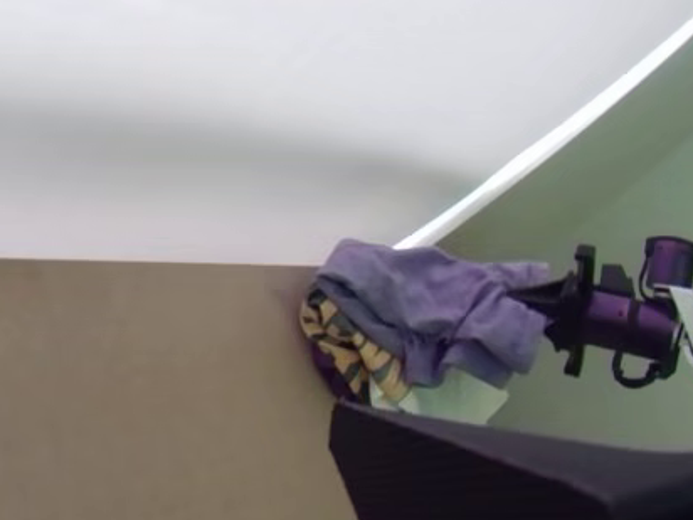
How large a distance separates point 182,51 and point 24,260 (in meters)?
0.220

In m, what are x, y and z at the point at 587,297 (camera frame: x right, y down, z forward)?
(0.255, 0.035, 0.566)

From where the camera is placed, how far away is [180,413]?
1.561 ft

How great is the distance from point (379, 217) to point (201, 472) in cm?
59.0

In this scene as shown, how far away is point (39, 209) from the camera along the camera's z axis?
474 millimetres

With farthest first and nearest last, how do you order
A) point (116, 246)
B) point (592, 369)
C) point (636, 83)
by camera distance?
point (592, 369)
point (636, 83)
point (116, 246)

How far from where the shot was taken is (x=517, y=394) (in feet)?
6.271

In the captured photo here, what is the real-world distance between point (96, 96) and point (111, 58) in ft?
0.132

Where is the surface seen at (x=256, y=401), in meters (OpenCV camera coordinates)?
(-0.084, 0.137, 0.550)

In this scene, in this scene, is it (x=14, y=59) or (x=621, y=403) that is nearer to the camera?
(x=14, y=59)

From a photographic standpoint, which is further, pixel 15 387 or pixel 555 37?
pixel 555 37

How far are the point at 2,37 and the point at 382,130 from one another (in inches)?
18.44

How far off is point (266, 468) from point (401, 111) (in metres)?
0.426

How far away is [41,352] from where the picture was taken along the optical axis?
40.1 cm

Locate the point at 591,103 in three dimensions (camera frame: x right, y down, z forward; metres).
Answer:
(0.470, -0.276, 0.982)

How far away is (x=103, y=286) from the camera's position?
0.483m

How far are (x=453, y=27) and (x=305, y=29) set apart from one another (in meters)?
0.190

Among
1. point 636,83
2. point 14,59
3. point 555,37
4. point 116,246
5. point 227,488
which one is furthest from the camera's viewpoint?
point 636,83

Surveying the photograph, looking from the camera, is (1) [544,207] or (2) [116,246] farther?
(1) [544,207]

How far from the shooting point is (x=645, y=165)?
5.514 ft

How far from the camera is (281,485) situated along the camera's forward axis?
20.43 inches

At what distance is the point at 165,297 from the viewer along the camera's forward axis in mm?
533

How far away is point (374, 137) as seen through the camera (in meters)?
0.705
